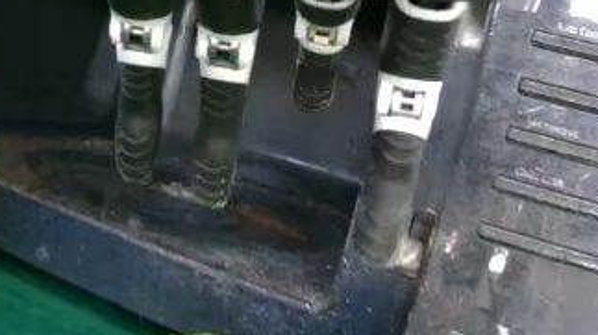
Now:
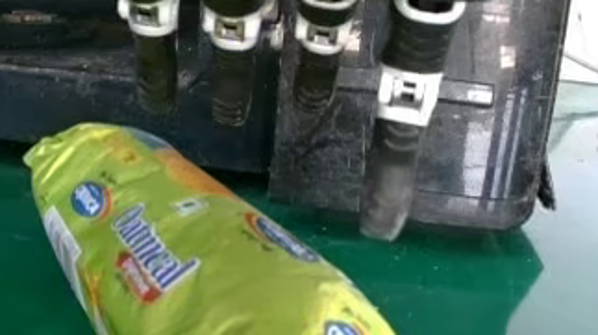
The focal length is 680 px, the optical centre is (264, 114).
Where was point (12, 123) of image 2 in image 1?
[146, 299]
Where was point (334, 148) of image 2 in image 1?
out of view
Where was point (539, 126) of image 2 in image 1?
out of view
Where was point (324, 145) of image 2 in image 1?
out of view
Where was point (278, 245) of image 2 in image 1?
out of view
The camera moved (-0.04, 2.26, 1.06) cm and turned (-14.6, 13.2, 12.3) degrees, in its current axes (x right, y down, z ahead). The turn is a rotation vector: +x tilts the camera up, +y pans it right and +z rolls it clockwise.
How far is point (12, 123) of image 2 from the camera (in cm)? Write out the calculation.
Match in image 1: (146, 299)
Lens distortion: too large to triangulate
Estimated depth ≈ 28.9 cm
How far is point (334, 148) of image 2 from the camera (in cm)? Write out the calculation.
Match in image 1: out of view, so can't triangulate
Estimated depth ≈ 23.5 cm
